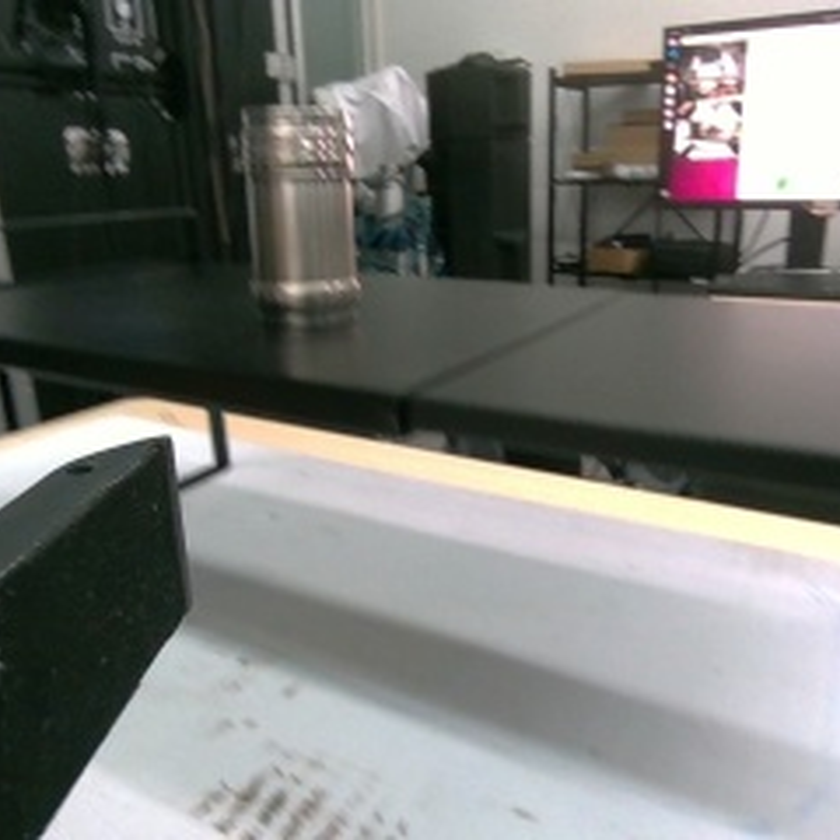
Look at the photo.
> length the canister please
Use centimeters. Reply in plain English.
Maybe 7.6 centimetres.
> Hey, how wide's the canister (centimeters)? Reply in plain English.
I'd say 3.8 centimetres.
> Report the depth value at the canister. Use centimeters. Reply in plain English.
Estimated at 27.9 centimetres.
